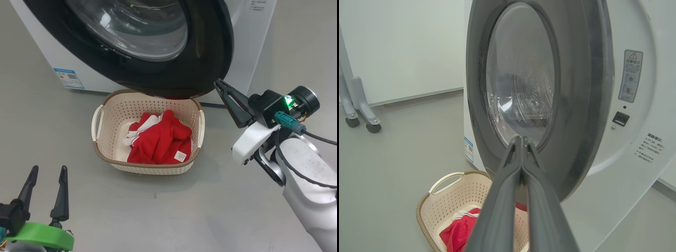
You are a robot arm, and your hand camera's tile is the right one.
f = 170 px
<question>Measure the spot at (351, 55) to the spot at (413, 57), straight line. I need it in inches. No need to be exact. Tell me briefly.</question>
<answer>Close to 11 inches.</answer>
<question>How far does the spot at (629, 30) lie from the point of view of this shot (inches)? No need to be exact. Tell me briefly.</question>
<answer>About 9 inches.</answer>
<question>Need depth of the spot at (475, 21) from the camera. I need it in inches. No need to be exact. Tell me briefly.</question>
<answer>About 17 inches.</answer>
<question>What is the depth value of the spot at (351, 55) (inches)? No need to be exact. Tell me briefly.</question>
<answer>Close to 32 inches.</answer>
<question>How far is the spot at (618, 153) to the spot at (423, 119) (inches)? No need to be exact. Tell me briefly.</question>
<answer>Estimated: 39 inches.</answer>
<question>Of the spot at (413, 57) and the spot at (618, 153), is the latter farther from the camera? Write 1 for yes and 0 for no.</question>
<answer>0</answer>
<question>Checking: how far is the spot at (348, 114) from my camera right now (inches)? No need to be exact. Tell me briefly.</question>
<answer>Looks like 35 inches.</answer>
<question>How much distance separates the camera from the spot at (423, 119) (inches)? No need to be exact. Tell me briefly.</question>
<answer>It's about 40 inches away.</answer>
